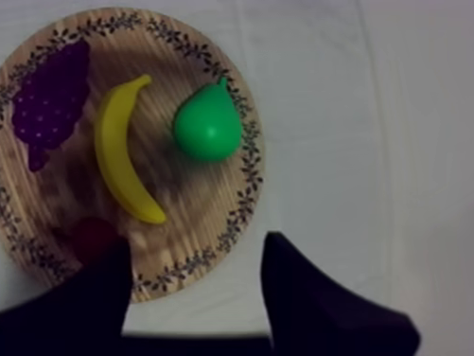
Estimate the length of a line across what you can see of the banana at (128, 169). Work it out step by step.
Real size ≈ 12.6 cm
Edge pixels: (119, 85), (134, 218)
Size in pixels = √((134 − 119)² + (218 − 85)²) = 134 px
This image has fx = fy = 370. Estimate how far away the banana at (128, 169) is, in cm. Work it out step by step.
Distance = focal length × real size / size in pixels = 370 × 12.6 / 134 = 34.8 cm
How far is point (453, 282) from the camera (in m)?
0.403
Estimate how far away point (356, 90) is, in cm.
45.2
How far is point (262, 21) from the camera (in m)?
0.402
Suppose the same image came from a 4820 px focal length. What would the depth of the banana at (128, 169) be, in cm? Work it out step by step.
Distance = focal length × real size / size in pixels = 4820 × 12.6 / 134 = 453.2 cm
